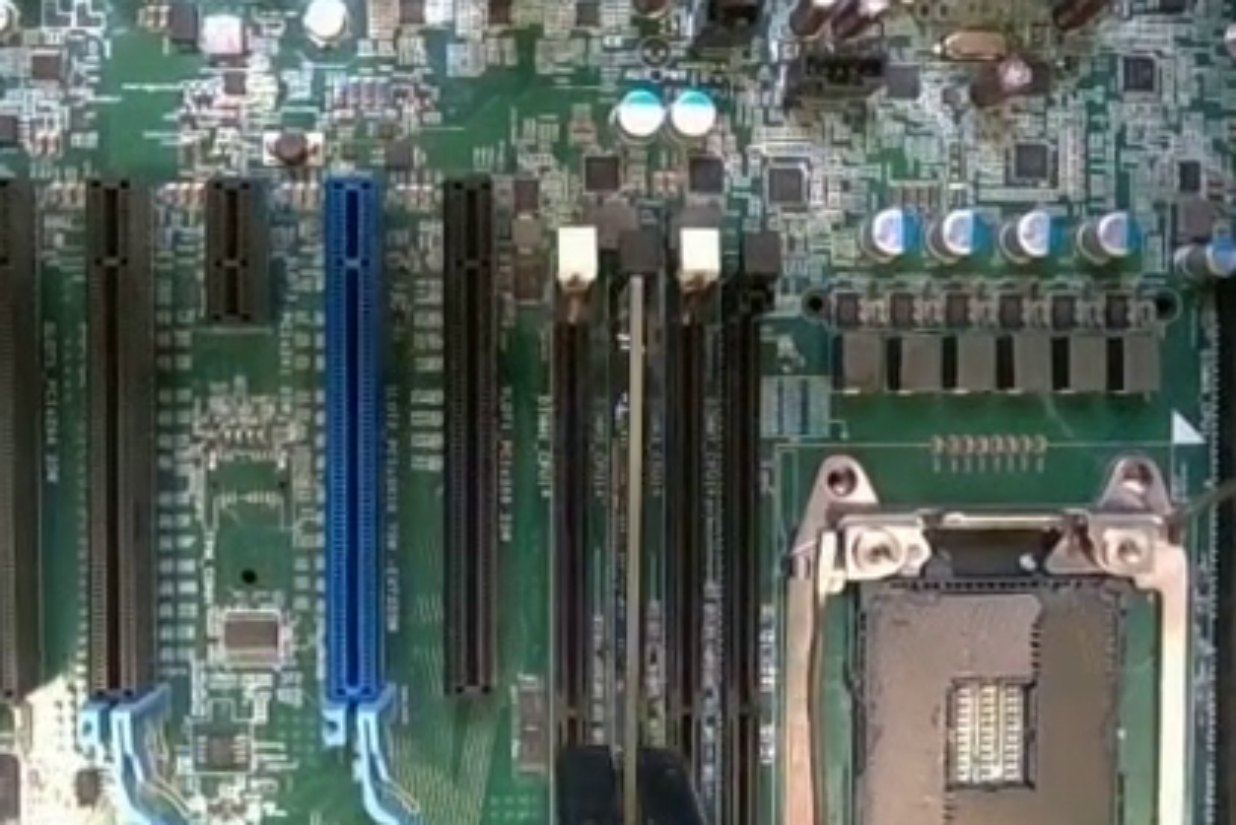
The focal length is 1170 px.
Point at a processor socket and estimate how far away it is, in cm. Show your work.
Position in the image: (995, 714)
Endpoints: (782, 700), (1190, 700)
Span in pixels = 1190 - 782 = 408 px
Real span: about 7.8 cm
Distance = focal length * real span / span in pixels = 1170 * 7.8 / 408 = 22.4 cm
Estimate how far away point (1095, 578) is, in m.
0.214
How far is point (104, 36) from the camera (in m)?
0.206
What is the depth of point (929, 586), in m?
0.211
